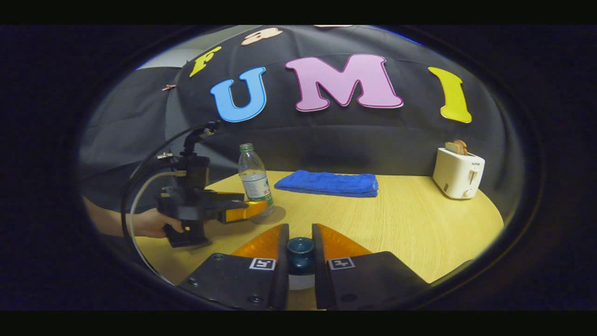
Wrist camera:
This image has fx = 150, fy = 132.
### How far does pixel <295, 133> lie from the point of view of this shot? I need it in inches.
23 inches

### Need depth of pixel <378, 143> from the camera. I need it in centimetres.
49 centimetres

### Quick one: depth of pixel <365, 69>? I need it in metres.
0.36 metres

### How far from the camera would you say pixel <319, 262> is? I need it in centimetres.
8 centimetres

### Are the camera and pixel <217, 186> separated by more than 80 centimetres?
no

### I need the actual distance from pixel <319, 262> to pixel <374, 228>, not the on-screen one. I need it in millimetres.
269 millimetres

